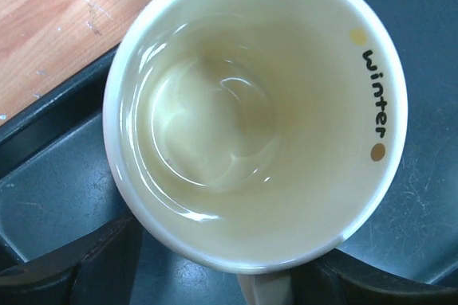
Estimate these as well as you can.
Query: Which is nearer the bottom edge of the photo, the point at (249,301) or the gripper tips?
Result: The point at (249,301).
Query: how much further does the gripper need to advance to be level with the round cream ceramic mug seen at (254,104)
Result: Approx. 4 centimetres.
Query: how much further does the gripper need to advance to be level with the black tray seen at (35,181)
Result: Approx. 2 centimetres.
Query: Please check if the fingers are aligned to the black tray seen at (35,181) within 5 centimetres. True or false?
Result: false
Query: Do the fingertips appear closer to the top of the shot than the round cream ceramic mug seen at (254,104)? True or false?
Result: False.
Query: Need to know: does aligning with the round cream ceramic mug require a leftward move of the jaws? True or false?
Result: false
